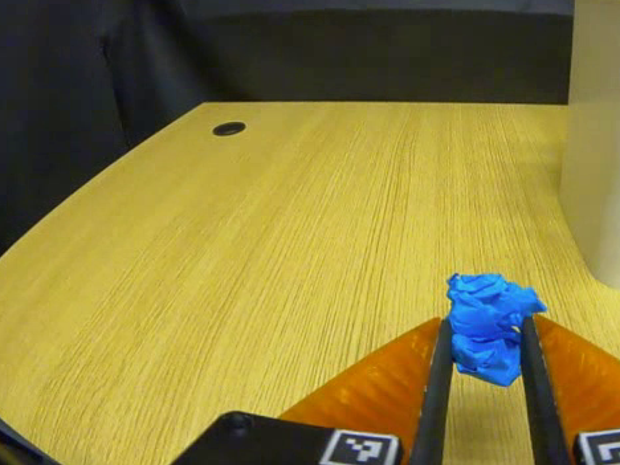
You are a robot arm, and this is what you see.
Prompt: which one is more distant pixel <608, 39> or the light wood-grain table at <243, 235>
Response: light wood-grain table at <243, 235>

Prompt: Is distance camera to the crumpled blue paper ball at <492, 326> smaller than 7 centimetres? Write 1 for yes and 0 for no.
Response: 0

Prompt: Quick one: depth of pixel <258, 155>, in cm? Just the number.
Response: 55.4

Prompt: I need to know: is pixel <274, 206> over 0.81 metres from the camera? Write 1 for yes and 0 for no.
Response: 0

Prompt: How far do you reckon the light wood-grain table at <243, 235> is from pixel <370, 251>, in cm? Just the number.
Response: 12.7

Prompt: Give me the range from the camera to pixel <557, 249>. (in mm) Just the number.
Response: 314

